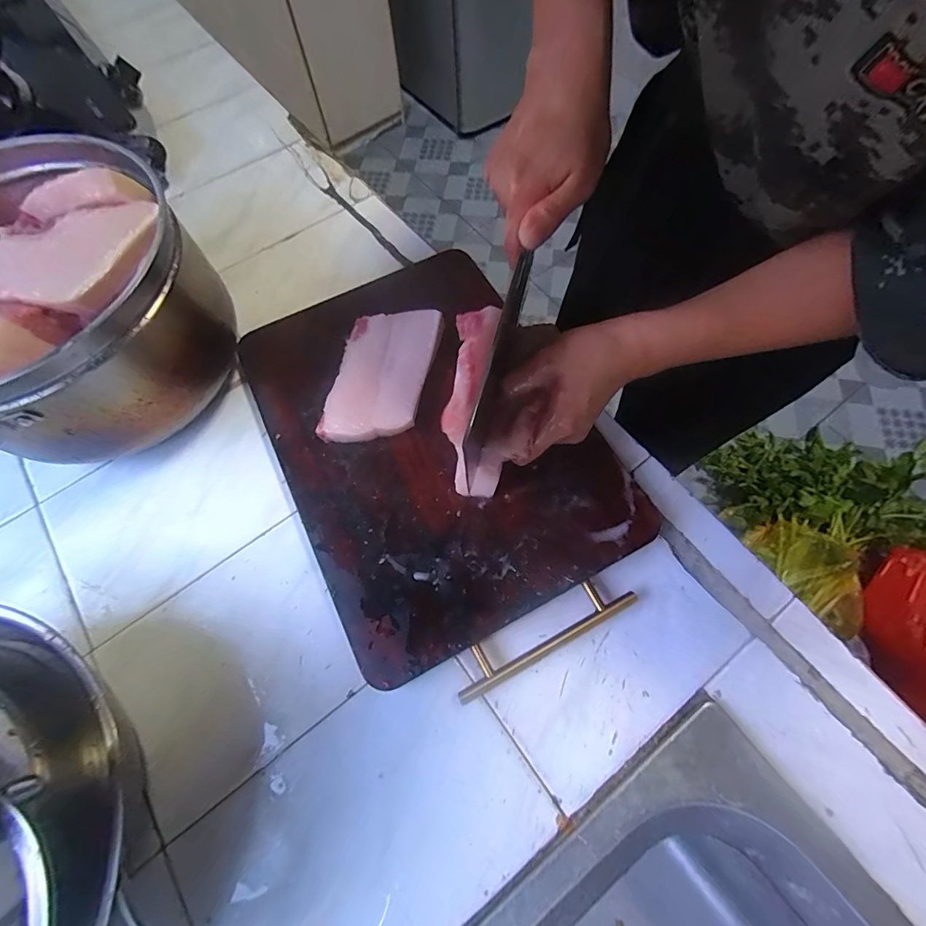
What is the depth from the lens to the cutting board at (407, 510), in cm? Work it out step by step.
Opposite edges: (343, 293), (522, 617)
Actual size parallel to the image plane ≈ 33.1 cm
Size in pixels = √((522 - 343)² + (617 - 293)²) = 370 px
Focal length ≈ 430 px
Depth = focal length × actual size / size in pixels = 430 × 33.1 / 370 = 38.5 cm
